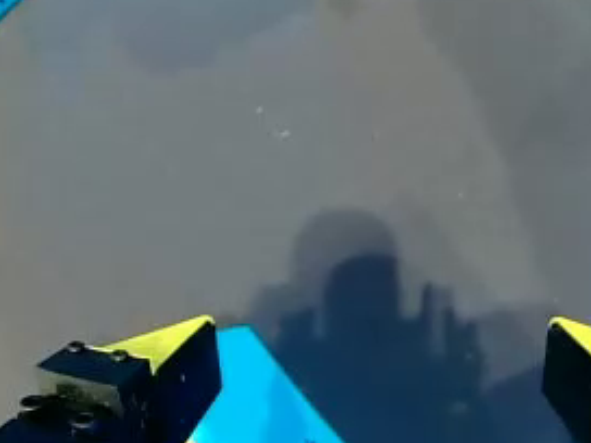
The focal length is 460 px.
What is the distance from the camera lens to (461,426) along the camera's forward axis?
27.7 centimetres

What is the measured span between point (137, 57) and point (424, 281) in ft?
0.940

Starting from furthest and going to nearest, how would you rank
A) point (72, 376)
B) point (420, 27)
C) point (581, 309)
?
1. point (420, 27)
2. point (581, 309)
3. point (72, 376)

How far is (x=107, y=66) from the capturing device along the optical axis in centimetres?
35.9

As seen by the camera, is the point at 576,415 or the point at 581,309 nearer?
the point at 576,415

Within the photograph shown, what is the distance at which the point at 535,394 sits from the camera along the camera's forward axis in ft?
0.890

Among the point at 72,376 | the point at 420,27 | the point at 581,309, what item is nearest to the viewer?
the point at 72,376

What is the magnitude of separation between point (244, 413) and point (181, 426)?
129mm

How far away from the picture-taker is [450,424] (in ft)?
0.914

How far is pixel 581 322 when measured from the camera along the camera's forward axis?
0.892 feet

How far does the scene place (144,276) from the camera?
12.87 inches

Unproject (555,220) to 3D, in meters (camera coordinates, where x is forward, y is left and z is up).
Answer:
(0.284, -0.179, -0.004)

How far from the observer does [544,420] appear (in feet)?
0.877

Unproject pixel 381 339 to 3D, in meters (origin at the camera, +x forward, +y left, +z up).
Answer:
(0.294, -0.054, -0.079)

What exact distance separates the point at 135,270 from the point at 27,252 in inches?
4.51

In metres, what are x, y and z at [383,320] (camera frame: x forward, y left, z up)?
(0.296, -0.056, -0.066)

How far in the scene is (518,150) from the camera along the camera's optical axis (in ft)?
0.967

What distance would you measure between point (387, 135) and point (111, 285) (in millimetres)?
234

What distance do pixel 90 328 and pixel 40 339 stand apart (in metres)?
0.058

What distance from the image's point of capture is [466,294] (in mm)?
289

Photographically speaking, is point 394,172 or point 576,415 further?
point 394,172

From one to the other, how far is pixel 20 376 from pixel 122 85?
267mm

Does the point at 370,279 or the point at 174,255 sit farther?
the point at 174,255
